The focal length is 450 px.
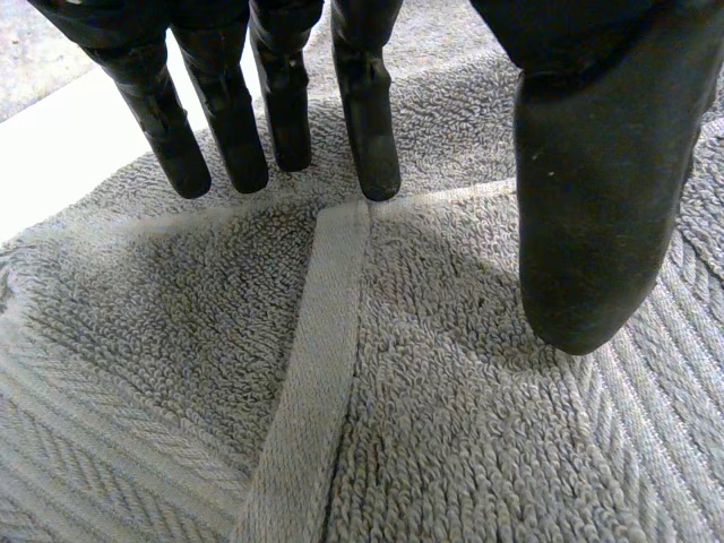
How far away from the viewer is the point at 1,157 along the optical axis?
38.6cm

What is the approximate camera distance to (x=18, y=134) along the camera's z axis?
414 millimetres

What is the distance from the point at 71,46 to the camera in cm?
45.6

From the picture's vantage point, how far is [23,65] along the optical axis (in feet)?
1.428

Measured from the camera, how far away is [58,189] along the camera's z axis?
0.325m

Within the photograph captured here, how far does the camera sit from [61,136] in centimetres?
38.4

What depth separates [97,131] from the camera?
14.56 inches

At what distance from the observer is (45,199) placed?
0.320 meters
